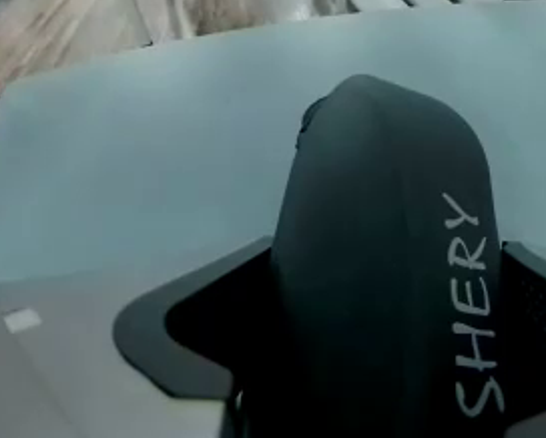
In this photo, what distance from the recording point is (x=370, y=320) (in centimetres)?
9.8

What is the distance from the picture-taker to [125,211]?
149 millimetres

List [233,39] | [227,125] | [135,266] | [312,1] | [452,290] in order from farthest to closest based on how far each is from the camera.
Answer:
1. [312,1]
2. [233,39]
3. [227,125]
4. [135,266]
5. [452,290]

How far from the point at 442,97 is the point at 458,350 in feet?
0.432

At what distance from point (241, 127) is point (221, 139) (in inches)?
0.47

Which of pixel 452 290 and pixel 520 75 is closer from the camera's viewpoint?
pixel 452 290

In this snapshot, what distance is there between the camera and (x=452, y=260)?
0.091m

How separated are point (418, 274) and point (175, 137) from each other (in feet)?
0.435

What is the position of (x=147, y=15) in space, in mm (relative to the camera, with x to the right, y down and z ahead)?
(-913, -1191, 1739)

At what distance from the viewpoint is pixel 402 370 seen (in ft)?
0.292

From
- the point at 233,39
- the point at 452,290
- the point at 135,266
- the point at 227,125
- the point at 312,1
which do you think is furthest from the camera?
the point at 312,1

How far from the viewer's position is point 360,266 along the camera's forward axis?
102 millimetres

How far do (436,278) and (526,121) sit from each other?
120 mm

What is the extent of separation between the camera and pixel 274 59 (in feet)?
0.588

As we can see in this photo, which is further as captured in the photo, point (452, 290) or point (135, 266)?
point (135, 266)

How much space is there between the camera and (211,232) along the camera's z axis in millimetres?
138

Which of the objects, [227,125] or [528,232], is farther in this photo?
[227,125]

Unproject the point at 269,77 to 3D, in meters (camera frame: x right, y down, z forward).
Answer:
(-0.006, -0.081, 0.172)

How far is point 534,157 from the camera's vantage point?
11.8 centimetres

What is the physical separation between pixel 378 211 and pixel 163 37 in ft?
6.251

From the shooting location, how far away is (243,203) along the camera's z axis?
14.1 cm

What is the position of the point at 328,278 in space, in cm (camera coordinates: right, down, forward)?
(1.8, 2.1, 10.9)

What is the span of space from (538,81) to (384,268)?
0.174 meters
